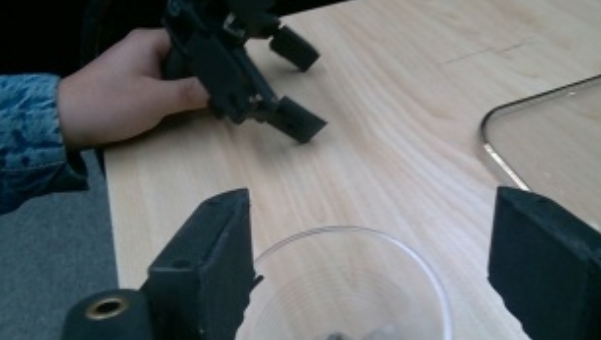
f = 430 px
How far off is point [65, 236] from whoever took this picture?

Roughly 1123 millimeters.

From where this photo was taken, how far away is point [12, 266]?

Close to 1077 millimeters.

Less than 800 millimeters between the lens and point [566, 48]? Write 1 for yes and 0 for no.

1

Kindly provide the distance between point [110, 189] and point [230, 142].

They're about 90 millimeters apart.

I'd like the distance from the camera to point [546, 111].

The depth is 324 millimeters.

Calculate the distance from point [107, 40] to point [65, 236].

About 948 millimeters apart.

